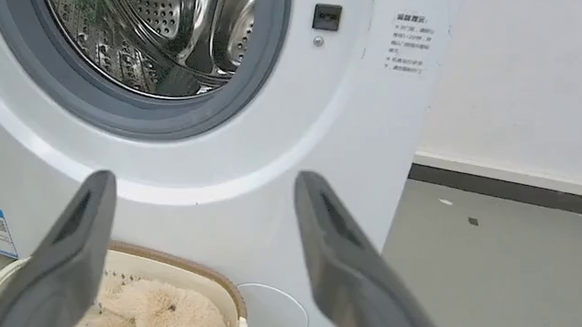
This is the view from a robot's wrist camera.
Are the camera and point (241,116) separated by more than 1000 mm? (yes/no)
No
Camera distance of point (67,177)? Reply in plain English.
The distance between the lens and point (67,177) is 543 mm.
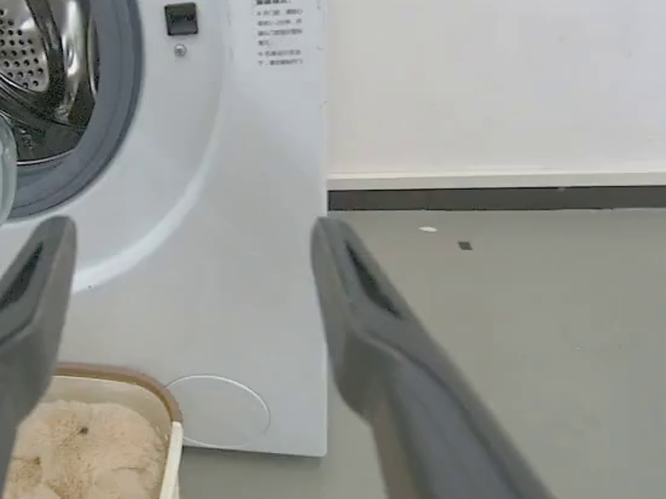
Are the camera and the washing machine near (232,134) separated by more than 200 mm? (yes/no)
Yes
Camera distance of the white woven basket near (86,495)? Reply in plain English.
The distance between the lens and the white woven basket near (86,495) is 467 mm.
